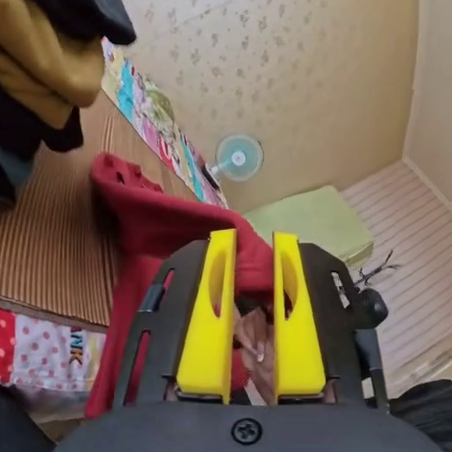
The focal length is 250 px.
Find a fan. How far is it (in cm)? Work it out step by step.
Pixel: (238, 155)
Edge pixels: (228, 179), (248, 136)
Apparent span = sqrt((248 - 228)^2 + (179 - 136)^2) = 47 px
Actual span: about 33.9 cm
Depth = focal length * actual span / apparent span = 250 * 33.9 / 47 = 180.3 cm
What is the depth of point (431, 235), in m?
2.505
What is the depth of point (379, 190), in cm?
282.9
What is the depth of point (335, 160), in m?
2.449
